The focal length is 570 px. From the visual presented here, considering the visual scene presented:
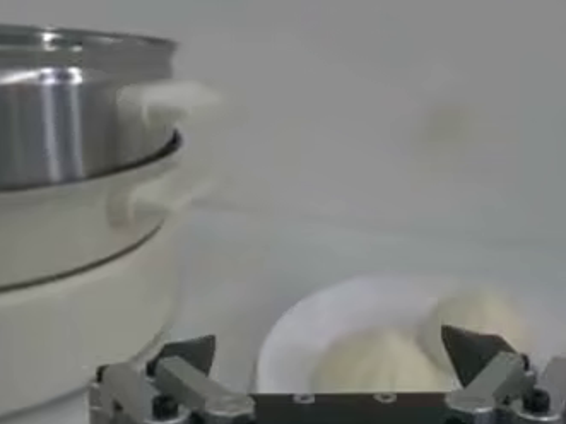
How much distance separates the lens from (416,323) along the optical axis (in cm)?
48.3

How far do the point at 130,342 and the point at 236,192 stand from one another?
34.9cm

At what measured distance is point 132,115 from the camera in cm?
34.1

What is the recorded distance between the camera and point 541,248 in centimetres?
66.3

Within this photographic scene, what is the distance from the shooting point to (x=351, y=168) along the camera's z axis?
0.681 meters

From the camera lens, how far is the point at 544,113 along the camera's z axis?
619 millimetres

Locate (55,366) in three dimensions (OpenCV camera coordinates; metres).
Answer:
(-0.138, 0.094, 0.347)

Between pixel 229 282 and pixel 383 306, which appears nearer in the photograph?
pixel 383 306

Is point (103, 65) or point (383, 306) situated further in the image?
point (383, 306)

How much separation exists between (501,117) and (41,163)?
1.658 feet

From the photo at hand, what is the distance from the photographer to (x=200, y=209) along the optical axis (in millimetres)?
737

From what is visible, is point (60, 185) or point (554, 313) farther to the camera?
point (554, 313)

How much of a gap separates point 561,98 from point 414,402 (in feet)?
1.832

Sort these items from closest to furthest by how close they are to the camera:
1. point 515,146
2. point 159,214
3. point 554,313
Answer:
point 159,214 → point 554,313 → point 515,146

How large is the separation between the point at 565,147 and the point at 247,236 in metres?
0.383

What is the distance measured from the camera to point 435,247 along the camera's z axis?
68.2 centimetres

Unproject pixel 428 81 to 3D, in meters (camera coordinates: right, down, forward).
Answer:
(0.166, -0.149, 0.636)

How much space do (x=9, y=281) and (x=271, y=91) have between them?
1.402ft

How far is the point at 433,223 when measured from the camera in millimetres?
678

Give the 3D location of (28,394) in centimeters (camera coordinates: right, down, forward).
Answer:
(-15.2, 10.9, 34.2)

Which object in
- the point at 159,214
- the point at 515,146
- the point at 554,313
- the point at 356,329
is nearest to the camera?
the point at 159,214

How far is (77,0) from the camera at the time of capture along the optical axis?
708 millimetres

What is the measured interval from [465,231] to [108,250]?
0.459 meters
